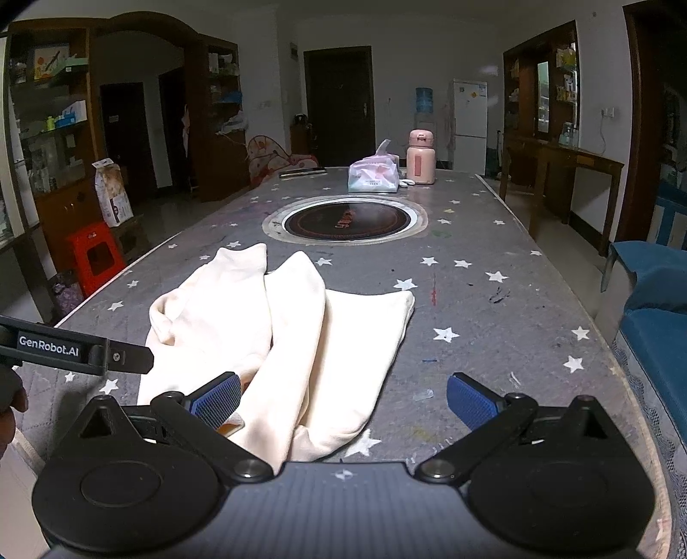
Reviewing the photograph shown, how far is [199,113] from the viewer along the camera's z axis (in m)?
3.084

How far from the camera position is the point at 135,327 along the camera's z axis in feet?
1.048

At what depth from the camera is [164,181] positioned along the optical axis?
4.135 meters

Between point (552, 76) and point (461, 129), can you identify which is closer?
point (552, 76)

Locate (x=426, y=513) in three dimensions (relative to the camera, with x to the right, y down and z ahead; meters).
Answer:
(0.014, 0.037, 0.044)

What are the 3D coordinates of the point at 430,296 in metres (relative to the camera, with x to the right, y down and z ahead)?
(0.096, -0.001, 0.344)

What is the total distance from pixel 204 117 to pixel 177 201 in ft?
4.273

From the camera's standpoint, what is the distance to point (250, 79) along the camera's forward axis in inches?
136.02

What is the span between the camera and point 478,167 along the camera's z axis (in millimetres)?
3969

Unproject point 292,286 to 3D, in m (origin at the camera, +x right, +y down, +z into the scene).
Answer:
(-0.053, -0.012, 0.329)

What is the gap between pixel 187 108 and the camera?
9.967 ft

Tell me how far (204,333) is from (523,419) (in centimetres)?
25.8

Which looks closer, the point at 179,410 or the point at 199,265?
the point at 179,410

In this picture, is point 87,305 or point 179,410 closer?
point 179,410

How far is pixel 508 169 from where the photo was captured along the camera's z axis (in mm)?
2373

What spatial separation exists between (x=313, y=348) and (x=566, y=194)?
3.236 metres

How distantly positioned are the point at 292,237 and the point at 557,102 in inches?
142.42

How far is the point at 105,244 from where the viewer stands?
5.296 feet

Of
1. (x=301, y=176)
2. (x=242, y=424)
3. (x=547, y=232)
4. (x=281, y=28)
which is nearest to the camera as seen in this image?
(x=242, y=424)

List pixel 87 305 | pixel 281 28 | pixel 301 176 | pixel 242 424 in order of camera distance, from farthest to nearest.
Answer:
pixel 281 28 → pixel 301 176 → pixel 87 305 → pixel 242 424

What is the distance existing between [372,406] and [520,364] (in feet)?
0.456

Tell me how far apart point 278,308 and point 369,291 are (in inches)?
4.32

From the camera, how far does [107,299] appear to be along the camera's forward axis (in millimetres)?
381
